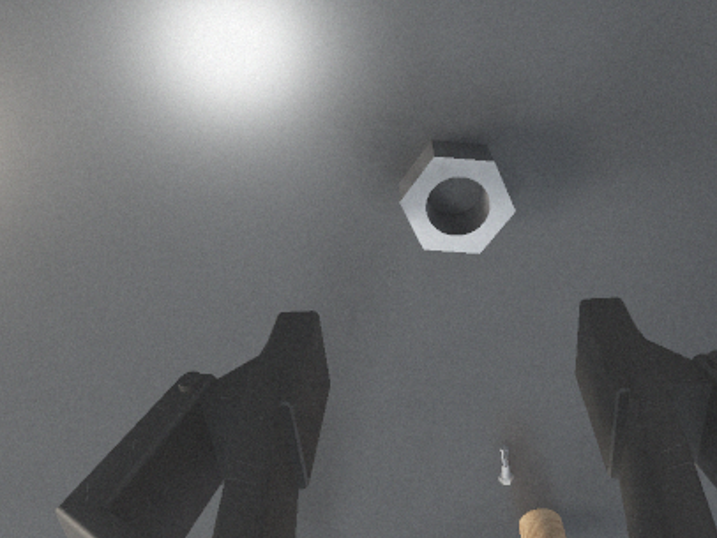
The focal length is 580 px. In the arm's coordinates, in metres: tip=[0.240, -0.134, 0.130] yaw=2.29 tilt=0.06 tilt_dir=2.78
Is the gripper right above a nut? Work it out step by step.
Nut: pixel (461, 224)
Spot straight below the gripper: (430, 189)
Offset right in the picture ≈ 0.012 m
Offset up in the picture ≈ -0.012 m
Picture right, in the arm's axes = (cos(yaw), sin(yaw)) = (cos(2.29), sin(2.29)) = (-0.659, 0.752)
Picture up, in the arm's axes = (-sin(yaw), cos(yaw)) = (-0.752, -0.659)
Move = offset right * picture right + offset up * picture up = 0.012 * (-0.659, 0.752) + (-0.012) * (-0.752, -0.659) = (0.001, 0.017) m
Goal = tip + move = (0.240, -0.134) + (0.001, 0.017) = (0.241, -0.117) m
Distance to move = sqrt(0.001^2 + 0.017^2) = 0.017 m
Lined up (within 0.02 m)? 0.017 < 0.02, so yes
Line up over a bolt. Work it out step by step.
Bolt: pixel (505, 471)
Spot straight below the gripper: (430, 189)
Offset right in the picture ≈ 0.030 m
Offset up in the picture ≈ -0.157 m
Picture right, in the arm's axes = (cos(yaw), sin(yaw)) = (cos(2.29), sin(2.29)) = (-0.659, 0.752)
Picture up, in the arm's axes = (-sin(yaw), cos(yaw)) = (-0.752, -0.659)
Move = offset right * picture right + offset up * picture up = 0.030 * (-0.659, 0.752) + (-0.157) * (-0.752, -0.659) = (0.098, 0.126) m
Goal = tip + move = (0.240, -0.134) + (0.098, 0.126) = (0.338, -0.008) m
Distance to move = sqrt(0.098^2 + 0.126^2) = 0.160 m
Lined up already (within 0.02 m)? 0.160 >= 0.02, so no
